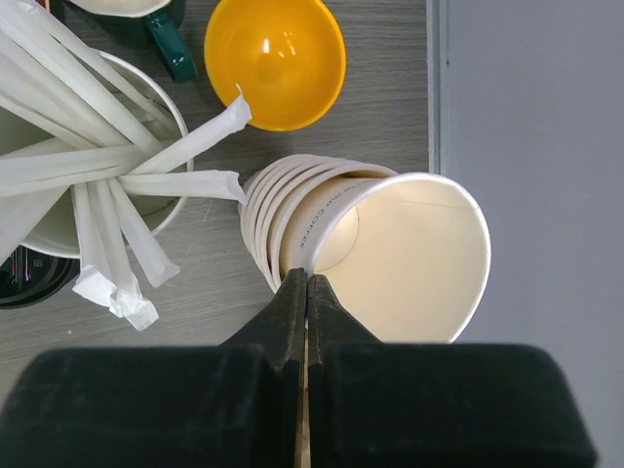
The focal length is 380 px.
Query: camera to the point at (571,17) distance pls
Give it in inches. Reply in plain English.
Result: Seen from the camera, the point at (571,17) lies at a depth of 11.3 in.
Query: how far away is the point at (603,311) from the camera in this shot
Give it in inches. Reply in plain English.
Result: The depth of the point at (603,311) is 11.7 in.
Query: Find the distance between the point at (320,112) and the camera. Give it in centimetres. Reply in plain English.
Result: Seen from the camera, the point at (320,112) lies at a depth of 31.3 cm.
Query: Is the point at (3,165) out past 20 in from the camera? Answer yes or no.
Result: No.
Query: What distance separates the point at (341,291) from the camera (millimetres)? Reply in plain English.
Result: From the viewpoint of this photo, the point at (341,291) is 221 mm away.
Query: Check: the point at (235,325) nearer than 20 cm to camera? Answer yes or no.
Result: No.
